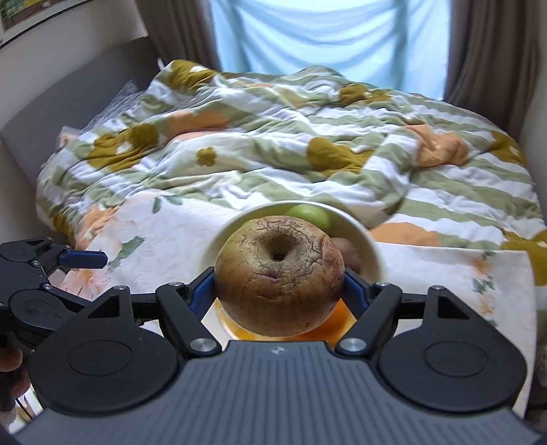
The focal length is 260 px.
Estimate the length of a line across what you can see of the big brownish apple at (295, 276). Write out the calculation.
Actual span ~ 6.1 cm
Edges: (214, 276), (343, 276)
Apparent span = 343 - 214 = 129 px
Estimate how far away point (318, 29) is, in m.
1.06
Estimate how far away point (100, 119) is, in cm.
95.1
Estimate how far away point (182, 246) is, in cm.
31.6
